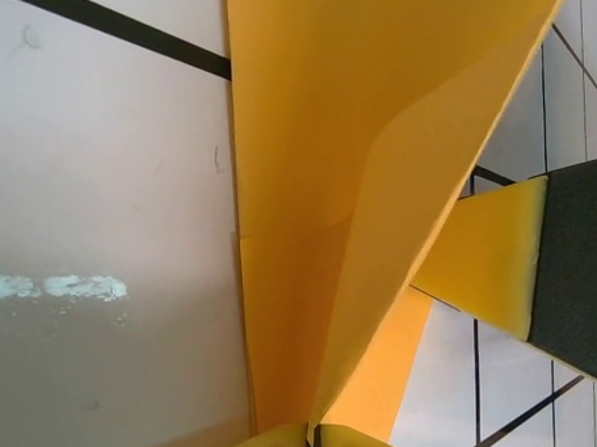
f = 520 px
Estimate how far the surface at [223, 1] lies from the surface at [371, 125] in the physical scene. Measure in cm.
4.5 cm
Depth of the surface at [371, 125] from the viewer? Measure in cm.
12.7 cm
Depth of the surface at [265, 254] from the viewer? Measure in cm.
10.2 cm
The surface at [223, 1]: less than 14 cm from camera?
yep
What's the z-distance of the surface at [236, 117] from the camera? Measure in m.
0.099 m
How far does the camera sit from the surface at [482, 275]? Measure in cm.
11.7 cm
